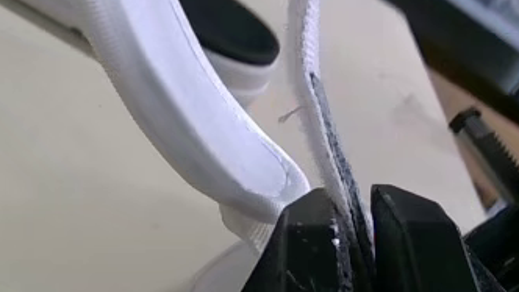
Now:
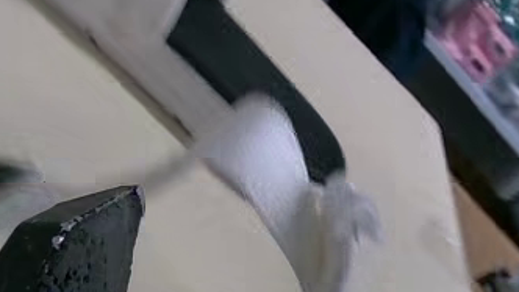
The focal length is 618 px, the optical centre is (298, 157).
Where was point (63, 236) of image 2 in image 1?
on the gripper
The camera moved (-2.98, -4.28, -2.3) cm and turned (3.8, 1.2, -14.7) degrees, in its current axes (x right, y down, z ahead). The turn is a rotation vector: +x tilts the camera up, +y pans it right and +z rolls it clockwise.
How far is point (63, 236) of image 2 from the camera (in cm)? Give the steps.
Match in image 1: it moves with the camera, so can't triangulate
Depth ≈ 7.2 cm
